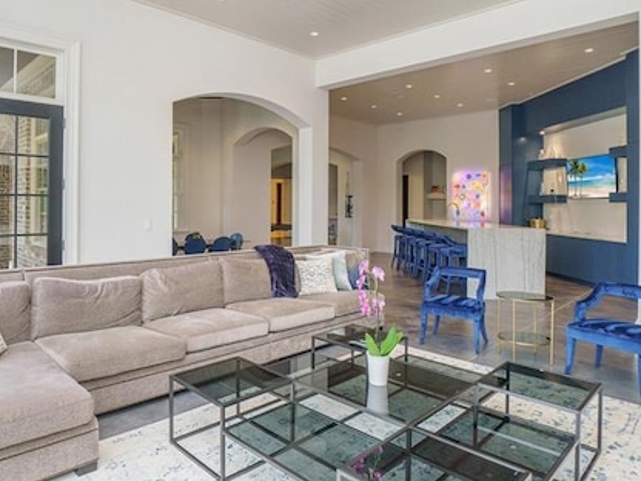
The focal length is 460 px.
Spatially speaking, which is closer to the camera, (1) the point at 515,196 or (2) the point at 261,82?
(2) the point at 261,82

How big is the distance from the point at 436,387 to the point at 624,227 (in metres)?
7.64

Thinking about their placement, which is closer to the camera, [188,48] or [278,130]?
[188,48]

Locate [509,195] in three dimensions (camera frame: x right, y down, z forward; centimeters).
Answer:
(416, -103, 1073)

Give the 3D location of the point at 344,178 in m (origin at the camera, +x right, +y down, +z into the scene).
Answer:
(0.71, -2.02, 14.89)

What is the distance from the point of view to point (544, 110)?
996cm

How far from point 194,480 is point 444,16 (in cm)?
581

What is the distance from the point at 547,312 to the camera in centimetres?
662

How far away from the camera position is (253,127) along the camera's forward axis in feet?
30.4

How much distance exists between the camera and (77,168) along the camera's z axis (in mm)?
4688

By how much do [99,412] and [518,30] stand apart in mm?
5801

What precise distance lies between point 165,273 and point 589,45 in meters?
6.79

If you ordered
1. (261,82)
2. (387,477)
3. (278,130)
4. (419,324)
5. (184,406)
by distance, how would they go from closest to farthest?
1. (387,477)
2. (184,406)
3. (419,324)
4. (261,82)
5. (278,130)

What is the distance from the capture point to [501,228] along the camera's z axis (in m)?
7.04

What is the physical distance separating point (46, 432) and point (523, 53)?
7676 mm

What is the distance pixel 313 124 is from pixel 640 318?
16.4 ft

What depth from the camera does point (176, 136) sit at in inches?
359

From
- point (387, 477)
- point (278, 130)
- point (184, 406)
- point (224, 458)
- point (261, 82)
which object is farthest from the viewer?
point (278, 130)

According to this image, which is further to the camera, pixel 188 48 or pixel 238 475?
pixel 188 48

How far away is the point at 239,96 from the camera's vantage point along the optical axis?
6.59 metres

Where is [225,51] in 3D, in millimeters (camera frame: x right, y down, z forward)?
(-1326, -2618, 6215)

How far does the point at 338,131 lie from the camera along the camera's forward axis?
12.5 m

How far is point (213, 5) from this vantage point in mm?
5402
